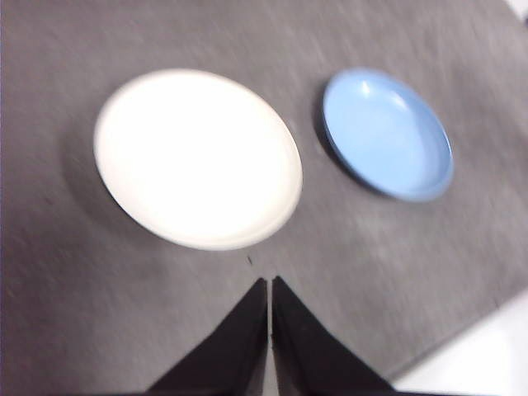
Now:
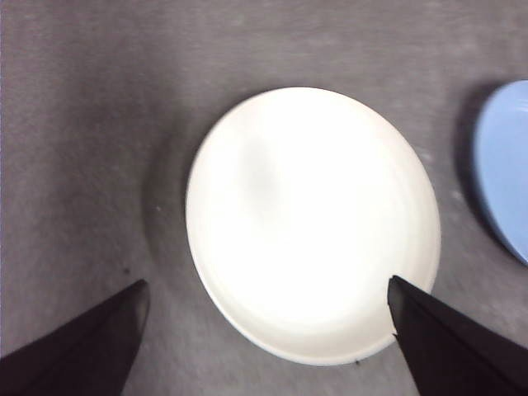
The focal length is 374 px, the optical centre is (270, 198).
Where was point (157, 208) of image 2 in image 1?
[74, 158]
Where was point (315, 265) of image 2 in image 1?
[209, 196]
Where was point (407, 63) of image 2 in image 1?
[271, 65]
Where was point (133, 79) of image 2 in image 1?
[52, 72]
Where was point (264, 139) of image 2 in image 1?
[160, 110]
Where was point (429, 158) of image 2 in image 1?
[294, 126]
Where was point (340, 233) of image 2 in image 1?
[228, 175]
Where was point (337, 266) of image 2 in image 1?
[228, 197]
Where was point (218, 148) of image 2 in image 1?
[121, 111]
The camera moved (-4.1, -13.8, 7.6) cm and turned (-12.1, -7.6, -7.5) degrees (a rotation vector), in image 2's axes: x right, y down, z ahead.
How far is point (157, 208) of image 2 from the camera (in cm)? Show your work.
Same point in image 1: (74, 158)
Lens distortion: small
With the camera's turn undone = (74, 158) rotated by (12.1, 7.6, 7.5) degrees = (137, 57)
Shift in y = 57 - 208 = -151 px
Pixels from centre = 57 - 198 = -141 px
Depth = (focal length * move down - pixels from centre * move ahead) / shift = (374 * (-13.8) - (-141) * 7.6) / (-151) = (-5161.2 - (-1071.6)) / (-151) = -4089.6 / (-151) = 27.1 cm
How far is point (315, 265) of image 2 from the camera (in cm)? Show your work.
Same point in image 1: (209, 196)
Lens distortion: small
With the camera's turn undone = (209, 196) rotated by (12.1, 7.6, 7.5) degrees = (264, 111)
Shift in y = 111 - 265 = -154 px
Pixels from centre = 111 - 198 = -87 px
Depth = (focal length * move down - pixels from centre * move ahead) / shift = (374 * (-13.8) - (-87) * 7.6) / (-154) = (-5161.2 - (-661.2)) / (-154) = -4500 / (-154) = 29.2 cm
